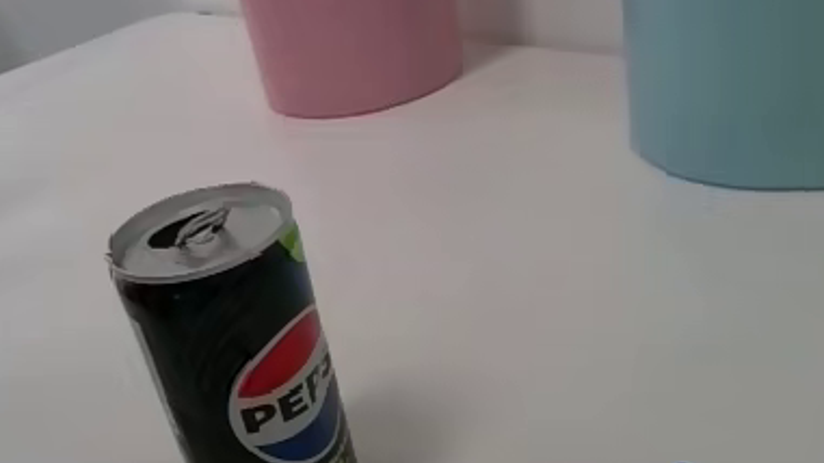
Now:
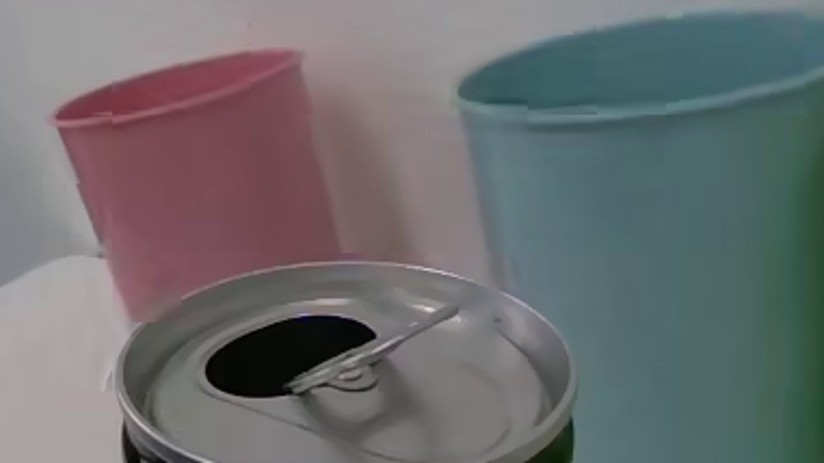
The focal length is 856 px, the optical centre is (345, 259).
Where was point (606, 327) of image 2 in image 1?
out of view
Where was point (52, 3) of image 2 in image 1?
out of view
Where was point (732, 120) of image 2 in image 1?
out of view
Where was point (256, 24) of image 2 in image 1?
out of view
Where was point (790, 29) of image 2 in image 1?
out of view
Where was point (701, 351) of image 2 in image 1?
out of view
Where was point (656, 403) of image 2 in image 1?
out of view
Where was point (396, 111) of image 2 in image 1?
out of view
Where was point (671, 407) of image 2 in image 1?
out of view
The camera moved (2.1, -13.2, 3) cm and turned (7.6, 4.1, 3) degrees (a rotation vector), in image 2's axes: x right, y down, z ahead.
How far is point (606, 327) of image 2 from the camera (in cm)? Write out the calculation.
Same point in image 1: out of view, so can't triangulate
Depth by eye ≈ 32.5 cm
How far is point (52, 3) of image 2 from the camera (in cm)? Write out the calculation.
Same point in image 1: out of view, so can't triangulate
Depth by eye ≈ 77.8 cm
